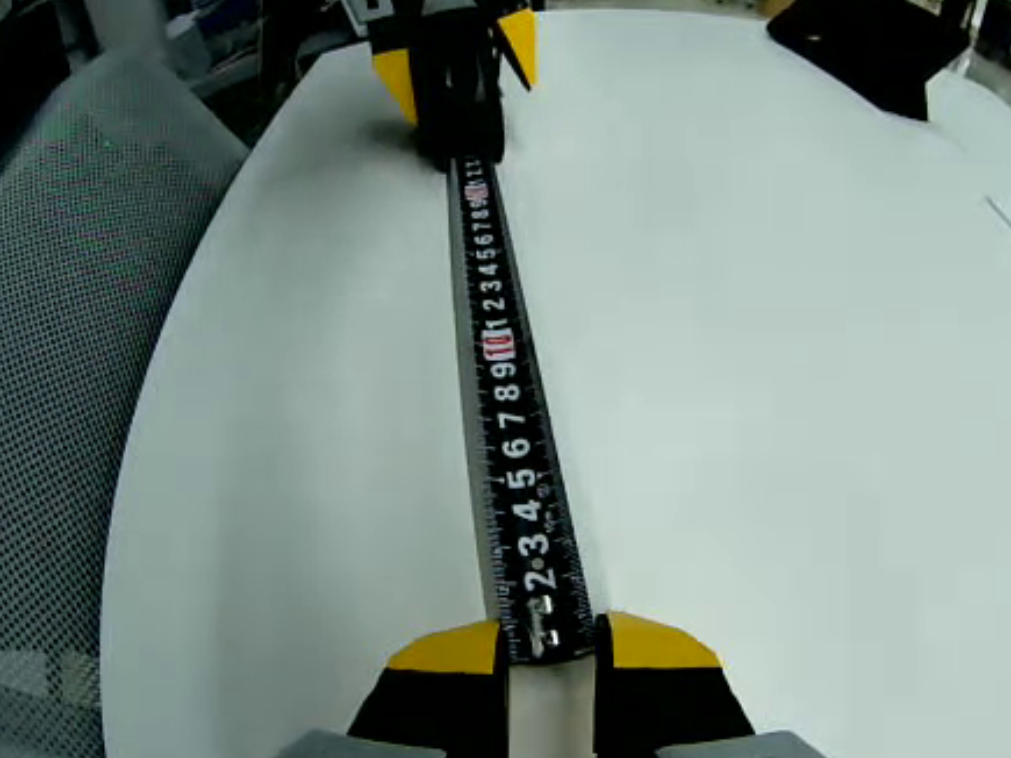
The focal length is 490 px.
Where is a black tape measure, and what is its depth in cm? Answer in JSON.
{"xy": [540, 589], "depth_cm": 12.2}
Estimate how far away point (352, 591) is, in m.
0.13
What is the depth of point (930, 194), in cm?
24.5
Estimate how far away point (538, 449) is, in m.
0.15
